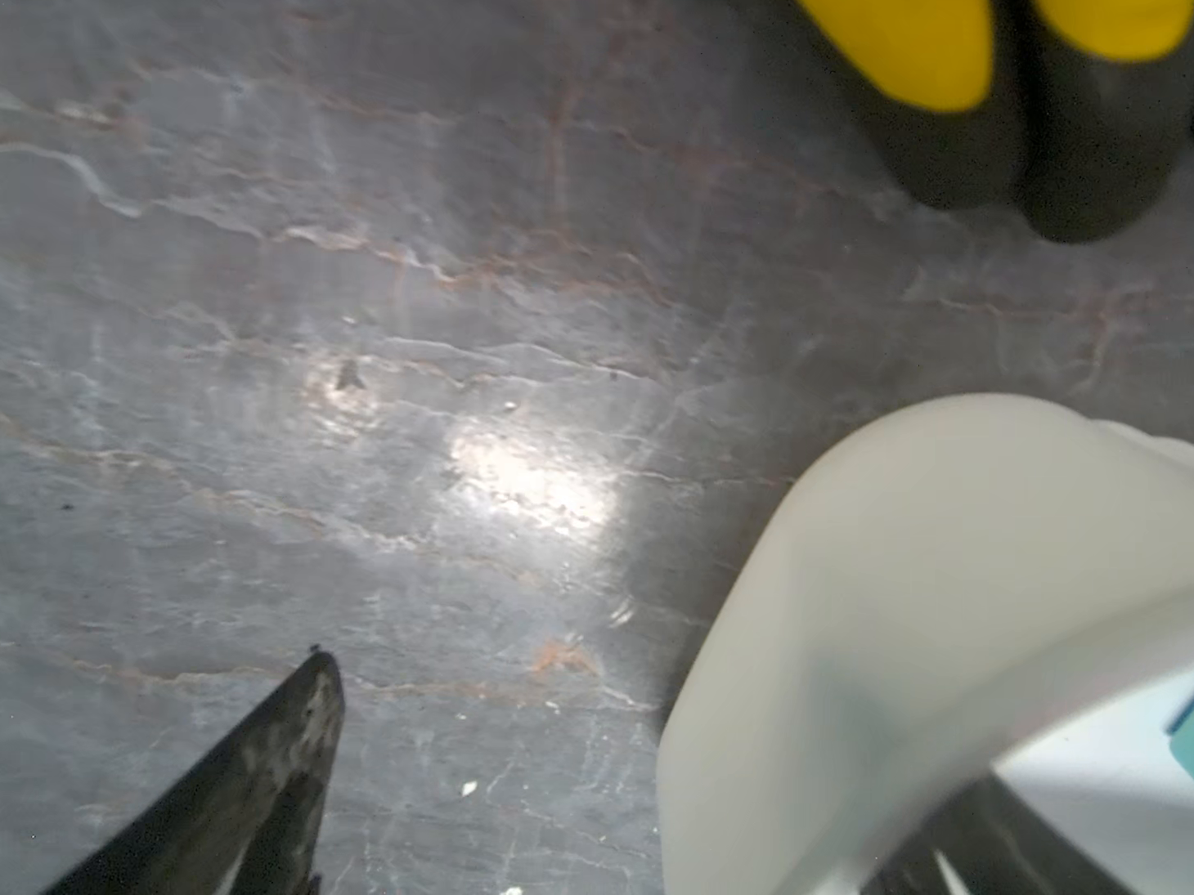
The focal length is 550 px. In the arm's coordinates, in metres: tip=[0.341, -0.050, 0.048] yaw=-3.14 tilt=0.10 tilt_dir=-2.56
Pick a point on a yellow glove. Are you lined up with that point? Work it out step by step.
Yellow glove: at (1041, 45)
Spot straight below the gripper: (564, 555)
Gap right in the image ≈ 0.060 m
Gap up in the image ≈ 0.095 m
Image right, in the arm's axes = (cos(yaw), sin(yaw)) = (cos(-3.14), sin(-3.14)) = (-1.000, -0.002)
Image up, in the arm's axes = (-sin(yaw), cos(yaw)) = (0.002, -1.000)
Move = gap right × image right + gap up × image up = 0.060 × (-1.000, -0.002) + 0.095 × (0.002, -1.000) = (-0.060, -0.095) m
New position = tip + move = (0.341, -0.050) + (-0.060, -0.095) = (0.281, -0.145) m
Distance to move = √((-0.060)² + (-0.095)²) = 0.112 m
Lined up (within 0.02 m)? 0.112 ≥ 0.02, so no
